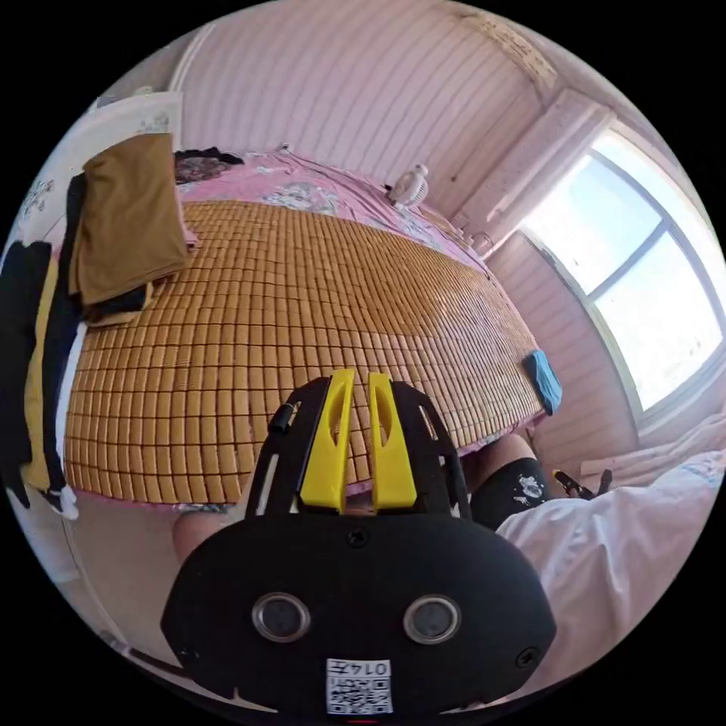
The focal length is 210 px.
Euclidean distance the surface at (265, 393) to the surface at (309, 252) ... 36.7cm
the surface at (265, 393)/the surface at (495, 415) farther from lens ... the surface at (495, 415)
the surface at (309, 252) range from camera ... 46.2cm
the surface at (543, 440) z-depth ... 123.2cm
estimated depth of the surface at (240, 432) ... 23.4cm
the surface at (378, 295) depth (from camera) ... 49.0cm
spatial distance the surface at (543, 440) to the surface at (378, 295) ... 168.0cm
